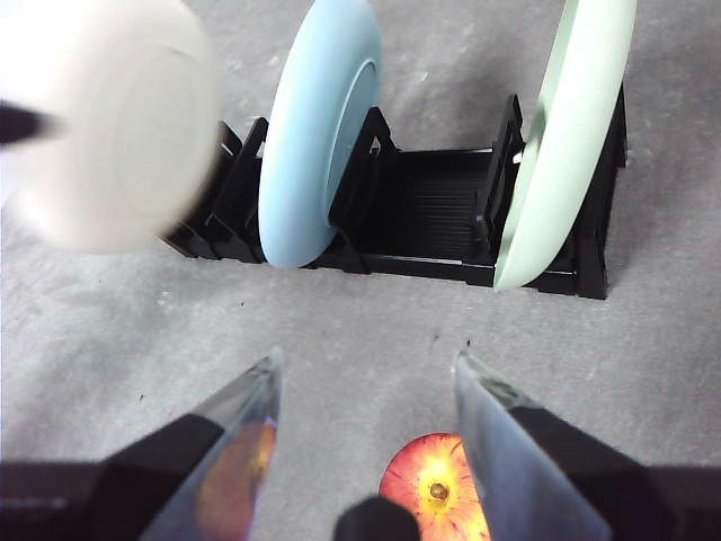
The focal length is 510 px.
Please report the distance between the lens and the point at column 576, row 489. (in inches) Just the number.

3.0

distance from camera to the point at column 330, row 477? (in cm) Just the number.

34.6

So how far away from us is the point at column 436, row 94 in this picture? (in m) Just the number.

0.488

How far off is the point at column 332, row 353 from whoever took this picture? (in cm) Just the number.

39.4

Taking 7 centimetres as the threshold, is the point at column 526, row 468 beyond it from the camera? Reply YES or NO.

YES.

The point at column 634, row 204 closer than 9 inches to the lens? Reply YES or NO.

NO.

